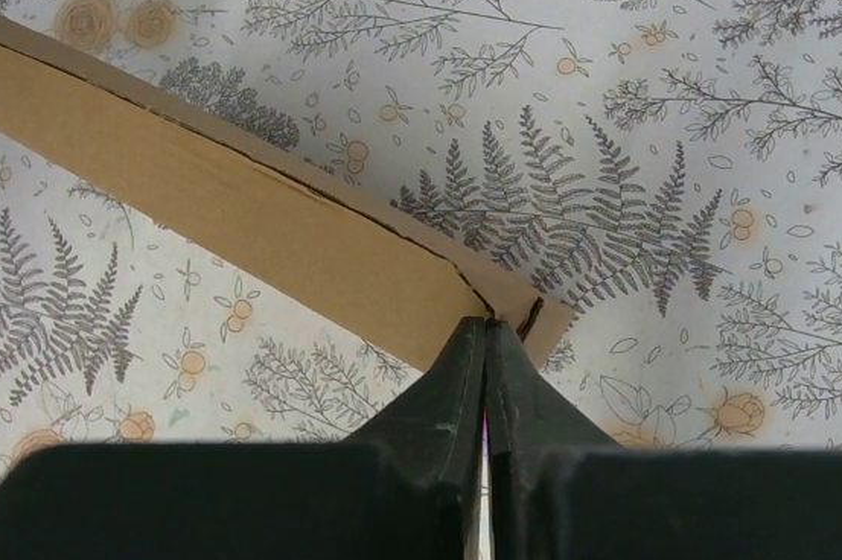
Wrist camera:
**how far from the box located at (363,264) are the gripper tips right now
No need to be exact.**
4 cm

